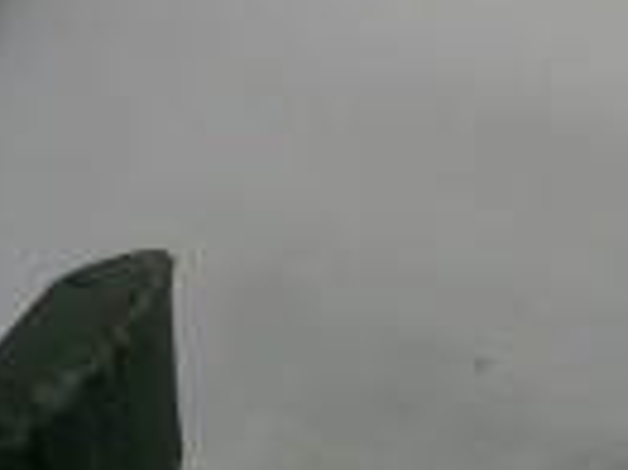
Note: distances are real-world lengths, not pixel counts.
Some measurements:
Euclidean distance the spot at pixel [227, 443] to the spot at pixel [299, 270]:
2.5 centimeters.
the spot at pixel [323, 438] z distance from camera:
12.3 centimeters.
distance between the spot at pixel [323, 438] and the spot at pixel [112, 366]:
4.9 centimeters.
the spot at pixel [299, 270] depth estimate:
13.6 centimeters.
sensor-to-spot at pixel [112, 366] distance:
8.0 centimeters.
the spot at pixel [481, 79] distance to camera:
15.2 centimeters.
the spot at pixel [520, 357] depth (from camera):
12.8 centimeters.
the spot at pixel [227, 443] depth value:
12.4 centimeters.
